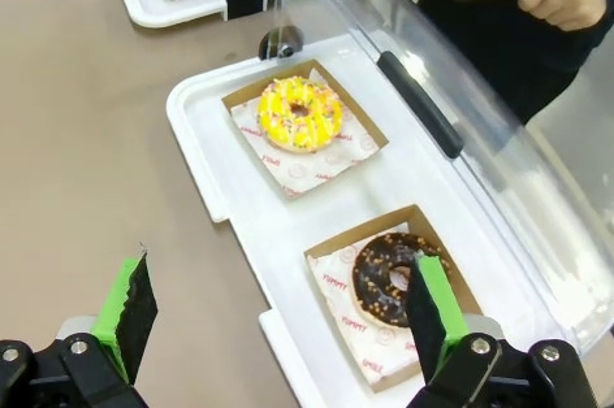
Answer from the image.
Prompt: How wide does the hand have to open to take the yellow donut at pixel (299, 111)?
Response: 9.0 centimetres

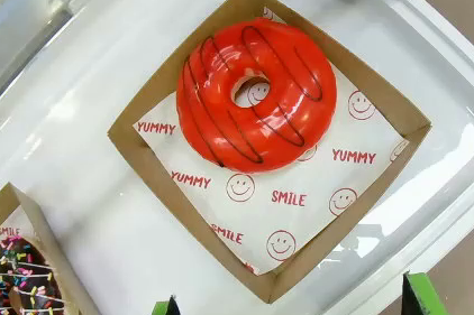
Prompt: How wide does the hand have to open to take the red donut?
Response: 9.0 centimetres

